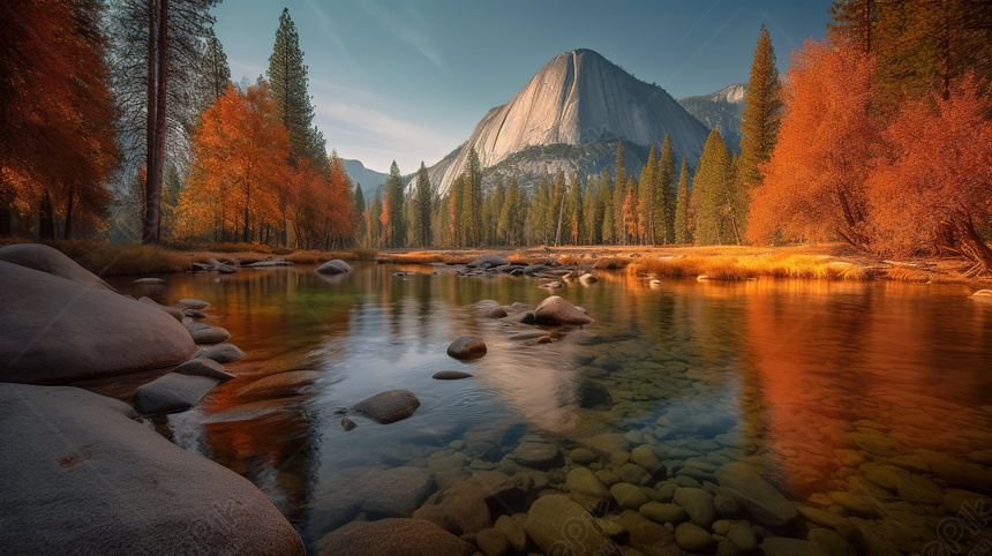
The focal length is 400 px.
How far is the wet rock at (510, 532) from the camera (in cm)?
237.9
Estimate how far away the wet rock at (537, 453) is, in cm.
324.6
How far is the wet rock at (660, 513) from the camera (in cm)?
251.4
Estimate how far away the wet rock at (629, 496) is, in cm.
269.1
